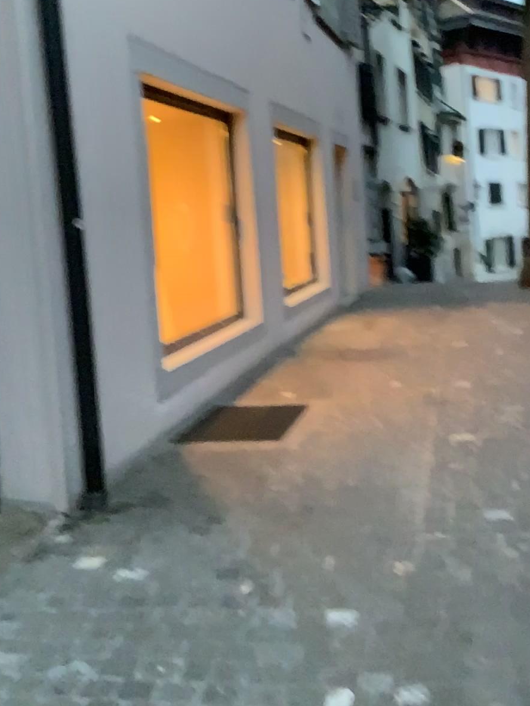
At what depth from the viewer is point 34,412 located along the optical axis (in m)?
4.24

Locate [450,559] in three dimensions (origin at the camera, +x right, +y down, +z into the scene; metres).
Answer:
(0.67, 0.75, 3.51)

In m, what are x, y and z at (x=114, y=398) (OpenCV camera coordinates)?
(-0.69, 0.21, 4.46)

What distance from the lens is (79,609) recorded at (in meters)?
3.29

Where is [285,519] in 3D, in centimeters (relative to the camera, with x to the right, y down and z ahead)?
(9, 69, 407)

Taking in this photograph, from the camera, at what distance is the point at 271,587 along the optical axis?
3.39 m

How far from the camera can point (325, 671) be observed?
276 centimetres

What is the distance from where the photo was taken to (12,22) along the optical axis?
13.0ft

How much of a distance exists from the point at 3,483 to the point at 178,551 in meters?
1.03

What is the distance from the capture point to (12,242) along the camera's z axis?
13.6 feet

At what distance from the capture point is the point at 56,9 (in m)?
3.96

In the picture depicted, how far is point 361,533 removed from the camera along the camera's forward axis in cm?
386

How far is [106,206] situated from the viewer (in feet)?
14.0
